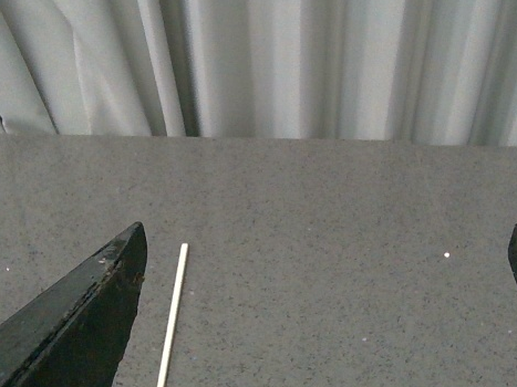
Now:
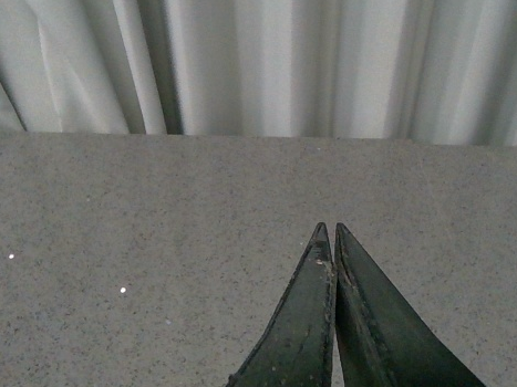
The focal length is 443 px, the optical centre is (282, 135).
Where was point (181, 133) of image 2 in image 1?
[198, 135]
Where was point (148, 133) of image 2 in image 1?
[169, 135]
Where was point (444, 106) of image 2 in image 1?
[441, 109]
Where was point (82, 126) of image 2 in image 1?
[109, 129]
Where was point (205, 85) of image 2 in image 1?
[221, 91]
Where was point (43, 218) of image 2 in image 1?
[78, 207]
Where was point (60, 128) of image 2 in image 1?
[89, 131]
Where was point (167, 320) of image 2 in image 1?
[191, 291]
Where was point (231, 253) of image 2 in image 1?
[247, 237]
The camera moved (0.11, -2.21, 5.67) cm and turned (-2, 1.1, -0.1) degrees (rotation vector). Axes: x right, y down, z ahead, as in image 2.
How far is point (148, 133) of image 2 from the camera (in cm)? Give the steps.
Same point in image 1: (169, 135)
Lens distortion: small
Without the rotation = (169, 135) rotated by (2, -1.1, 0.1) degrees = (160, 119)
Disparity in y = 119 − 133 = -14 px
Pixels from centre = 119 − 135 = -16 px
Depth = (focal length × move down − pixels from centre × move ahead) / disparity = (443 × (-2.21) − (-16) × 5.67) / (-14) = (-979.03 − (-90.72)) / (-14) = -888.31 / (-14) = 63.5 cm
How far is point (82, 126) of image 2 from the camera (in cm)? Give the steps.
Same point in image 1: (109, 129)
Lens distortion: small
Without the rotation = (109, 129) rotated by (2, -1.1, 0.1) degrees = (99, 113)
Disparity in x = 99 − 82 = 17 px
Pixels from centre = 99 − 282 = -183 px
Depth = (focal length × move right − pixels from centre × move ahead) / disparity = (443 × 0.11 − (-183) × 5.67) / 17 = (48.73 − (-1037.61)) / 17 = 1086.34 / 17 = 63.9 cm
